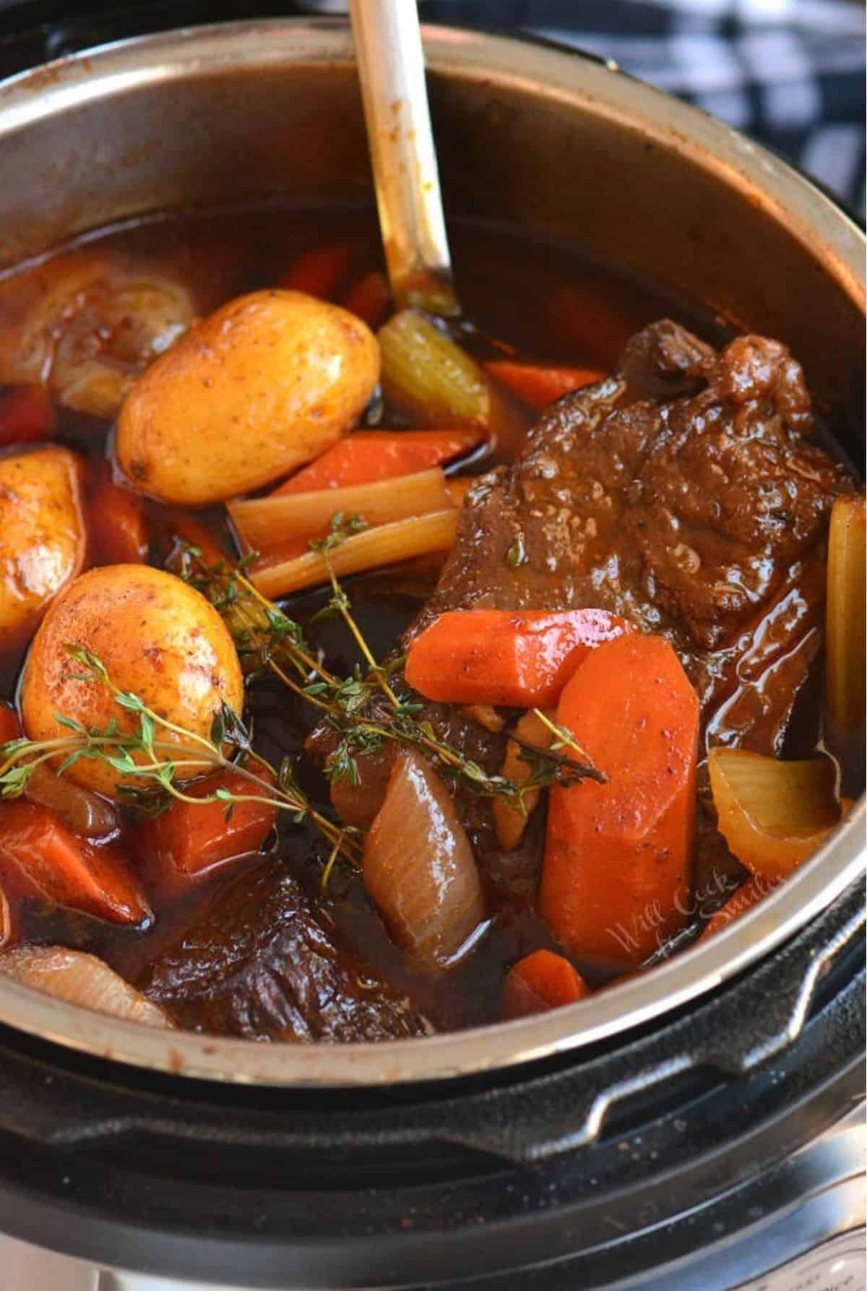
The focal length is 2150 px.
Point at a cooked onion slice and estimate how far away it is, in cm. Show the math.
Pixel: (423, 866)
Edge pixels: (403, 753), (439, 967)
Size in the image = √((439 − 403)² + (967 − 753)²) = 217 px
Physical size ≈ 4.5 cm
Depth = focal length × physical size ÷ size in the image = 2150 × 4.5 ÷ 217 = 44.6 cm
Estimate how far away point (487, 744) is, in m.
0.46
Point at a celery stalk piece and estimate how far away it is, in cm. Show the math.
Pixel: (443, 382)
Edge pixels: (378, 333), (520, 441)
Size in the image = √((520 − 378)² + (441 − 333)²) = 178 px
Physical size ≈ 4.5 cm
Depth = focal length × physical size ÷ size in the image = 2150 × 4.5 ÷ 178 = 54.4 cm
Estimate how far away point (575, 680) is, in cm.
44.8
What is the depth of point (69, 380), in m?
0.55
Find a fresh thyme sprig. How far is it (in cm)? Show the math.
Pixel: (361, 691)
Edge pixels: (183, 563), (571, 784)
Size in the image = √((571 − 183)² + (784 − 563)²) = 447 px
Physical size ≈ 9.7 cm
Depth = focal length × physical size ÷ size in the image = 2150 × 9.7 ÷ 447 = 46.7 cm
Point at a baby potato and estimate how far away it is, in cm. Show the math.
Pixel: (246, 398)
Edge pixels: (124, 470), (367, 328)
Size in the image = √((367 − 124)² + (470 − 328)²) = 281 px
Physical size ≈ 6.7 cm
Depth = focal length × physical size ÷ size in the image = 2150 × 6.7 ÷ 281 = 51.3 cm
